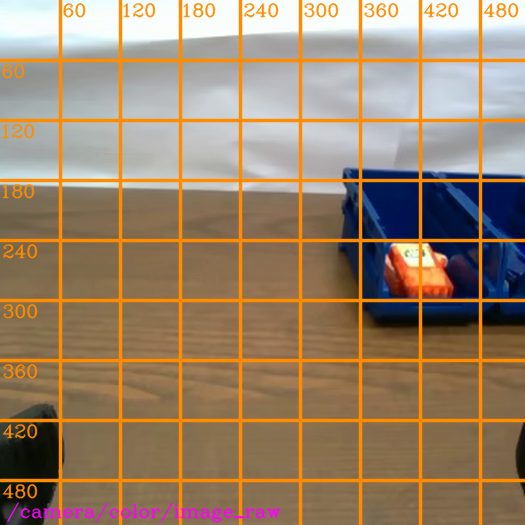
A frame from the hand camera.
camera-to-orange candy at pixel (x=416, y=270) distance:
392 mm
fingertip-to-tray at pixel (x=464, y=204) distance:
374 mm
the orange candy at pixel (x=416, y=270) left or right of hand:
right
